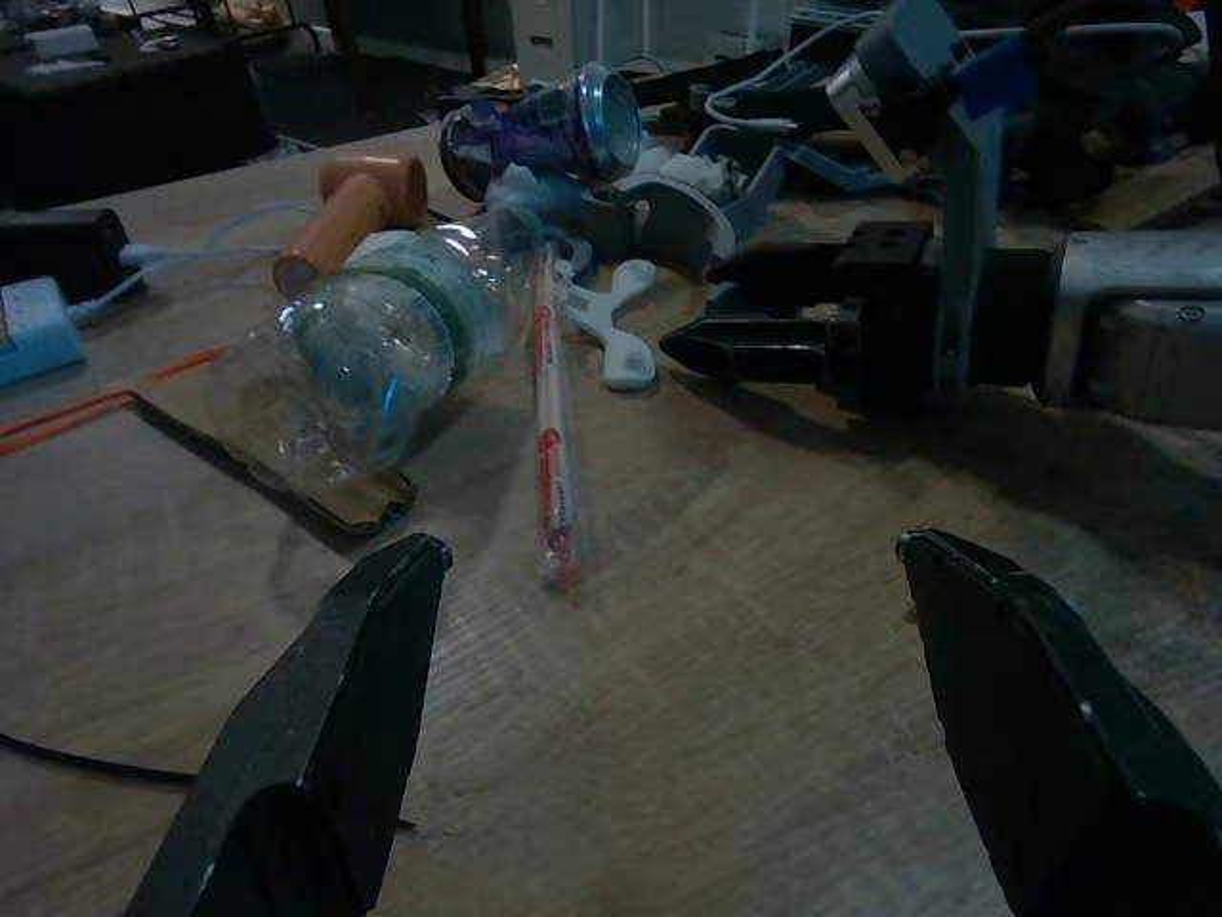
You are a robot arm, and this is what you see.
I need the width of the bottle seen at [319, 400]. -> 2.1 inches
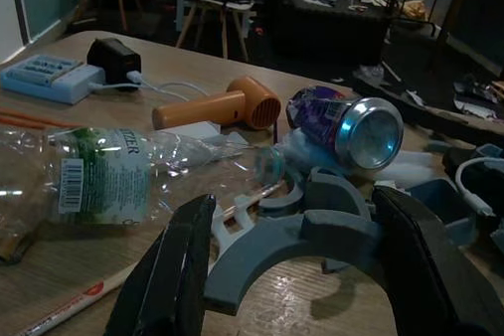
I need the width of the can. -> 1.8 inches
